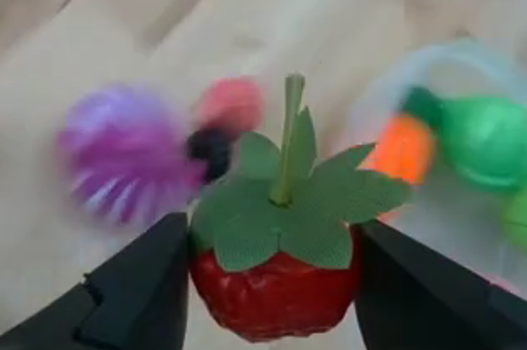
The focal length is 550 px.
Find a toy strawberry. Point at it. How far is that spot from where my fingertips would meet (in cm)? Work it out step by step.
Where the fingertips would meet: pixel (269, 238), depth ≈ 11.0 cm
Toy strawberry: pixel (275, 276), depth ≈ 9.2 cm
Ahead = object depth − fingertip depth = 9.2 − 11.0 = -1.8 cm
Right of the fingertips ≈ -0.1 cm
Down from the fingertips ≈ 0.3 cm
Total distance = √(ahead² + right² + down²) = √((-1.8)² + (-0.1)² + 0.3²) = 1.8 cm
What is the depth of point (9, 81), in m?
0.234
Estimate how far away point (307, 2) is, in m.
0.307
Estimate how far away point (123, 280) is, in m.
0.076
